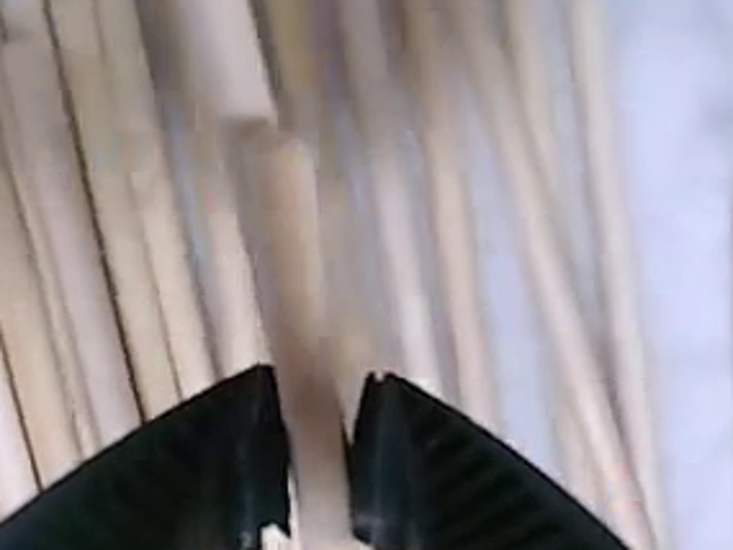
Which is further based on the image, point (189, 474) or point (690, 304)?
point (690, 304)

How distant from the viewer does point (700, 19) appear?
0.553 ft

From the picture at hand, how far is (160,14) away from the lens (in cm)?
14.9

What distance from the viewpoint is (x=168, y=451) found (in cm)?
11.9

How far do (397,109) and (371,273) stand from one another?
24 mm

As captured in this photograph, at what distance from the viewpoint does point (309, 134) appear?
0.16 metres

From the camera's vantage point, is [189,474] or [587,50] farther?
[587,50]

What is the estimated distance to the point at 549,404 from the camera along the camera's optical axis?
0.18 meters

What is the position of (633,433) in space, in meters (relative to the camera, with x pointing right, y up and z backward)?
(0.041, -0.024, -0.182)

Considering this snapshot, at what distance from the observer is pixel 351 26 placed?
0.510ft

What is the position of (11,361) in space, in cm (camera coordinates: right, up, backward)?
(-4.7, -1.1, -15.5)

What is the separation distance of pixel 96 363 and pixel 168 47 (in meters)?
0.04

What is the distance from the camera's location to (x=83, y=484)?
0.368 ft

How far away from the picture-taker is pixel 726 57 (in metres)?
0.17

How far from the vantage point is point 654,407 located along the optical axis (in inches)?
7.22

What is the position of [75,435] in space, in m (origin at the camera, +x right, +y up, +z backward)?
(-0.040, -0.022, -0.160)

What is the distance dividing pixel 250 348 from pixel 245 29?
0.04m

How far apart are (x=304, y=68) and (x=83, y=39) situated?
2.9 centimetres

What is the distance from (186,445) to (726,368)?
0.10 metres
